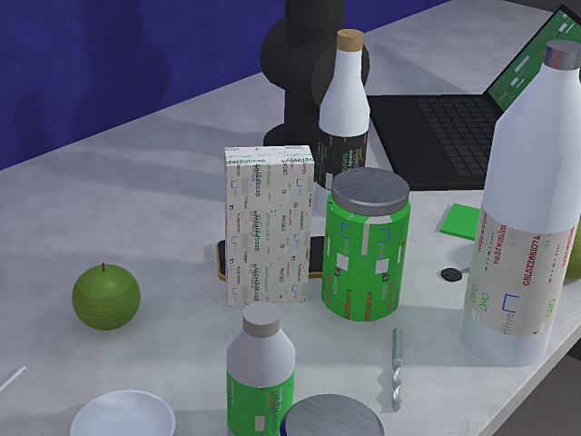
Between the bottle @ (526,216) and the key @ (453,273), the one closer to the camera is the bottle.
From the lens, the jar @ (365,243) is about 79.4 centimeters away.
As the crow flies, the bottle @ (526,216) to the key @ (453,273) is 22.5 centimeters.
